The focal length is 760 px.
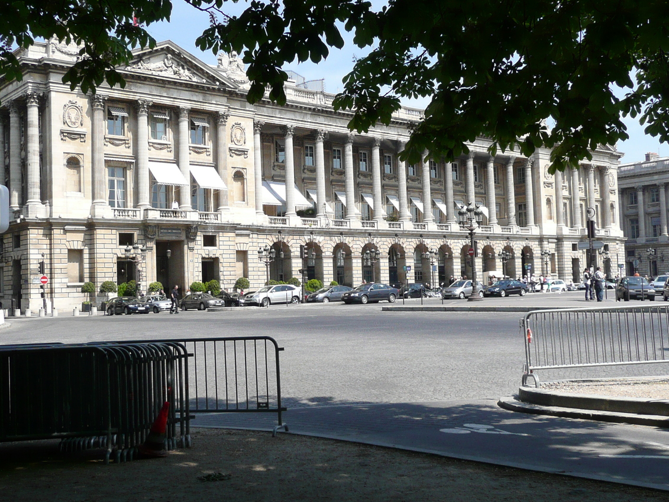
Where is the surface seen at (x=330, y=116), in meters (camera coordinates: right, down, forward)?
(-0.37, -13.50, 76.44)

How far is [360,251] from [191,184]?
2090 centimetres

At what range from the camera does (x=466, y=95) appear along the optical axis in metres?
8.52

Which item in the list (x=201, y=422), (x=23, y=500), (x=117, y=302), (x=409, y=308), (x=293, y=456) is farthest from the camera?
(x=117, y=302)

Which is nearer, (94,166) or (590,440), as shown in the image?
(590,440)

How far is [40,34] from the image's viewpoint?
28.7ft

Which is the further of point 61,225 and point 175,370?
point 61,225

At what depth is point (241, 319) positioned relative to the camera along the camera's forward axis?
36758 mm

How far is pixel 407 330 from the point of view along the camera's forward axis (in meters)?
25.8

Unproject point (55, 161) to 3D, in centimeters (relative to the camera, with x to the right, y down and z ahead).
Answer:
(-2129, -685, 5761)

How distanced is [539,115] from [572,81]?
0.59 metres

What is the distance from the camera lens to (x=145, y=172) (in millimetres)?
61993

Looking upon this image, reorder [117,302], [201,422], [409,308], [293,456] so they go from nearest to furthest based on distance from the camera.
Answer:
[293,456] < [201,422] < [409,308] < [117,302]

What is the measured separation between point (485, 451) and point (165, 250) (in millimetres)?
58762

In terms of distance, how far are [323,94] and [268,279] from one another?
66.6ft

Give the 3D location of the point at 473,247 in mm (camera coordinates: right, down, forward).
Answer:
(9847, -235, 54536)

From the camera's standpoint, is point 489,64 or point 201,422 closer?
point 489,64

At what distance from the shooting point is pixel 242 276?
224 ft

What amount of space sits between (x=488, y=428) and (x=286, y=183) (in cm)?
6560

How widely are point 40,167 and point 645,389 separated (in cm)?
5510

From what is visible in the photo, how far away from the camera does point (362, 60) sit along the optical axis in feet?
32.5

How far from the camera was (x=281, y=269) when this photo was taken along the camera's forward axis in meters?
74.1

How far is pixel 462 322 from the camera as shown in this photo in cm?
2936
